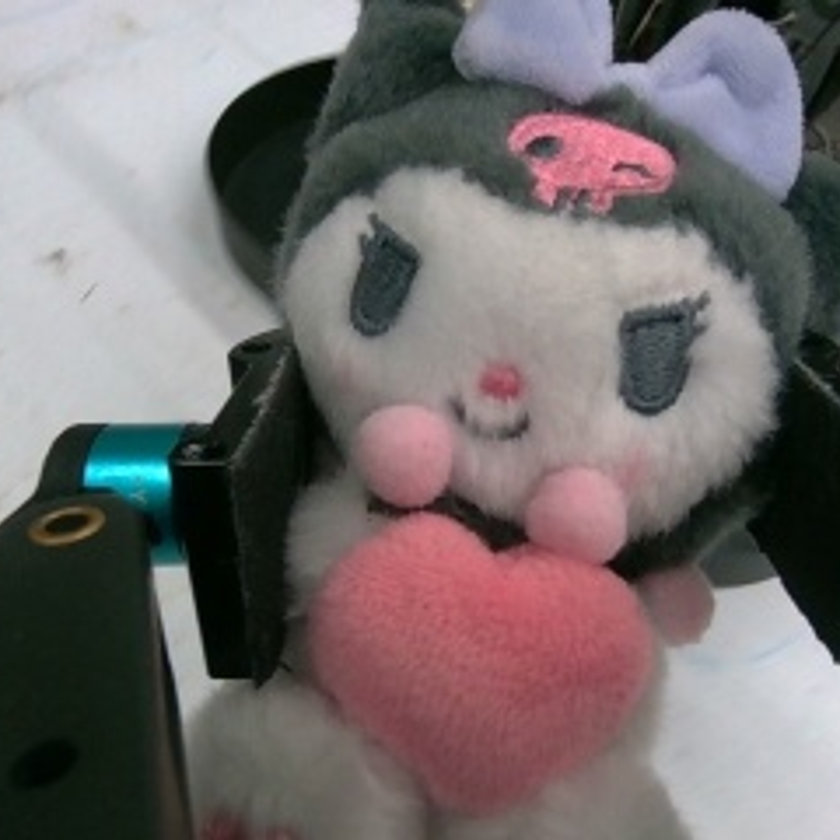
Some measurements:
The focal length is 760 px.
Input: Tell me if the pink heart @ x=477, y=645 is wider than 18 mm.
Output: yes
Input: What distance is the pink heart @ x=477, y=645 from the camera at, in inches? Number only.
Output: 3.1
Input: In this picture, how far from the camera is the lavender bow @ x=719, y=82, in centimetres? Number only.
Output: 9.8
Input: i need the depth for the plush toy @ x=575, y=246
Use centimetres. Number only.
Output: 8.6
